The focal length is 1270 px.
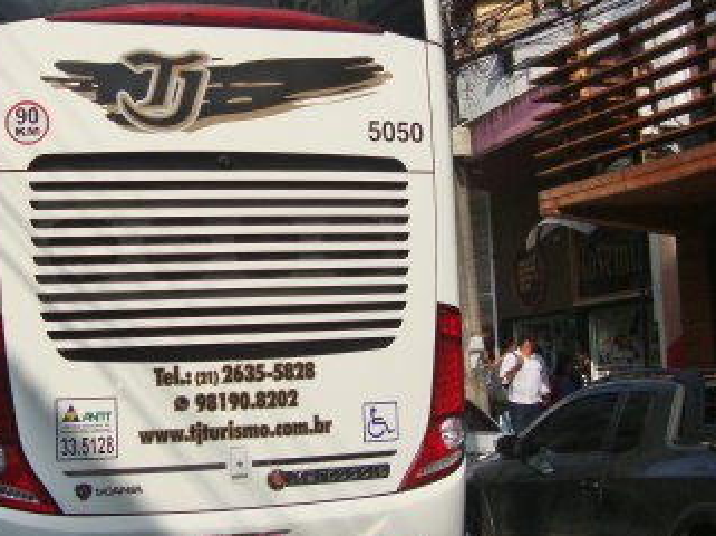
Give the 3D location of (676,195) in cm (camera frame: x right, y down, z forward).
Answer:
(341, -79, 1402)

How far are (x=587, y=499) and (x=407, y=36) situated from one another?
10.2 feet

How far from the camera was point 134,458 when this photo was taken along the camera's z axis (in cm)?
554

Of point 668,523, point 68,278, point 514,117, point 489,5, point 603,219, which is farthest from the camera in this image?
point 489,5

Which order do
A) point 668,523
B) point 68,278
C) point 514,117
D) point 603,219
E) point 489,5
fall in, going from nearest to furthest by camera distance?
point 68,278 → point 668,523 → point 603,219 → point 514,117 → point 489,5

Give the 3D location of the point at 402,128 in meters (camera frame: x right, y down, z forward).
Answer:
(0.22, -0.68, 6.23)

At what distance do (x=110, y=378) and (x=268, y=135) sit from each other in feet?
4.39

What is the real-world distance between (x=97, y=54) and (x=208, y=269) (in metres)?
1.09

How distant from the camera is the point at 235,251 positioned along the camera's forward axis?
230 inches

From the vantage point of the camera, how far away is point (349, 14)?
6.21 meters

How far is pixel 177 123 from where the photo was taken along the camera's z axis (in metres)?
5.75

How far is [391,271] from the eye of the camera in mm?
6186

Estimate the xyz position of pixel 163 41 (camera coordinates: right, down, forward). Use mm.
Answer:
(-884, -1033, 5738)

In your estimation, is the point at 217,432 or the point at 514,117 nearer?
the point at 217,432

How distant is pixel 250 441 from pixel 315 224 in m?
1.06

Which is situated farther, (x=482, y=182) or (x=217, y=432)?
(x=482, y=182)

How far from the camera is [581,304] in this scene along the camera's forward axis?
18.9 m

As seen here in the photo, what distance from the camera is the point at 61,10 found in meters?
5.68

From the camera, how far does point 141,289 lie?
18.6 feet

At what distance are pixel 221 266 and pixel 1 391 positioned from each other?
1138 mm

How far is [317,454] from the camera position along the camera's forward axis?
5.88 metres

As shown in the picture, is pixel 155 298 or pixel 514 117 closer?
pixel 155 298

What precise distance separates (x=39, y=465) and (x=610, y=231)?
13760 mm
